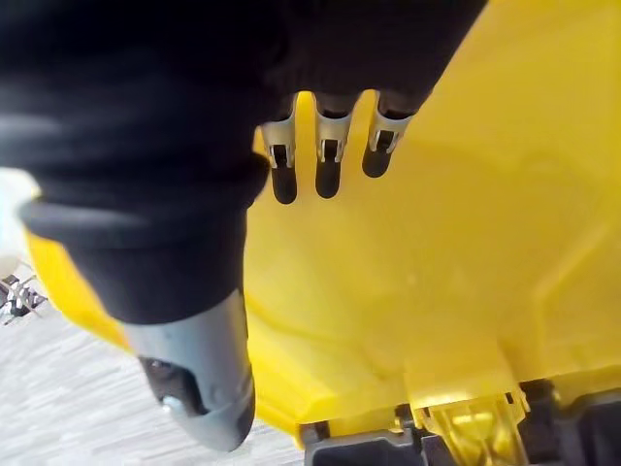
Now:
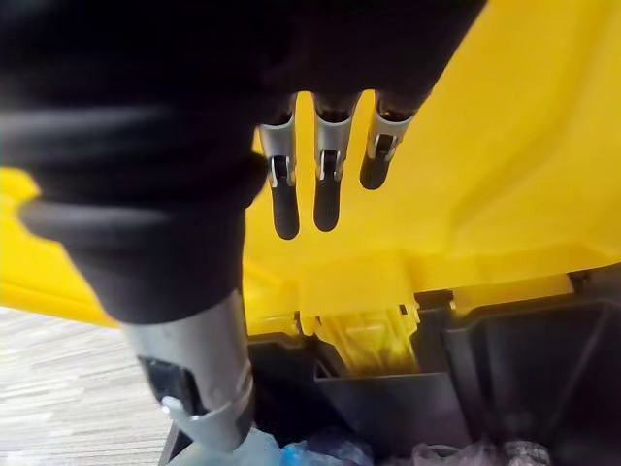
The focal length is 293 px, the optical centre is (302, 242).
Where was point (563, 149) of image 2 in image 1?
out of view
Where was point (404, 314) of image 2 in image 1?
[511, 403]
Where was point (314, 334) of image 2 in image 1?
[423, 427]
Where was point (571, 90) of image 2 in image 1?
out of view
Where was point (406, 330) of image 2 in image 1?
[514, 419]
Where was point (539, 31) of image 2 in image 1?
[620, 200]
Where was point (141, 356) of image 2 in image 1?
on the gripper
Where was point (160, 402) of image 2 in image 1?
on the gripper
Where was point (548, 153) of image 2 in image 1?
out of view
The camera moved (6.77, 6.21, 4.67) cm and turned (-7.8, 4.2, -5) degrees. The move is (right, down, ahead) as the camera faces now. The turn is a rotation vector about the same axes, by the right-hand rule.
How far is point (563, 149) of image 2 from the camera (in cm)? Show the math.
Match in image 1: out of view, so can't triangulate
Estimated depth: about 16.6 cm
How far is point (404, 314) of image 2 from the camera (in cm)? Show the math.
Match in image 1: (511, 403)
Lens distortion: small
With the camera's turn undone = (511, 403) rotated by (7.8, -4.2, 5) degrees = (457, 363)
Disparity in x = 457 - 404 = 53 px
Pixels from centre = 457 - 302 = 155 px
Depth = (focal length * move right - pixels from centre * move ahead) / disparity = (293 * 6.77 - 155 * 4.67) / 53 = (1983.61 - 723.85) / 53 = 1259.76 / 53 = 23.8 cm
